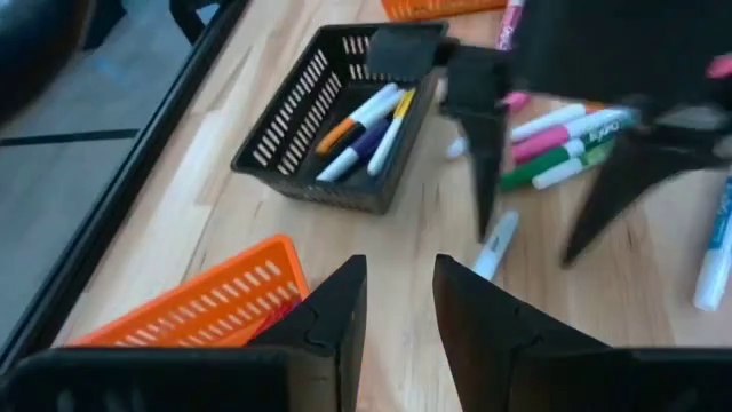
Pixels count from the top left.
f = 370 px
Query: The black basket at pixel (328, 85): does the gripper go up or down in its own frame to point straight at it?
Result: Up.
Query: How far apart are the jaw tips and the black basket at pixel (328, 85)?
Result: ~25.4 cm.
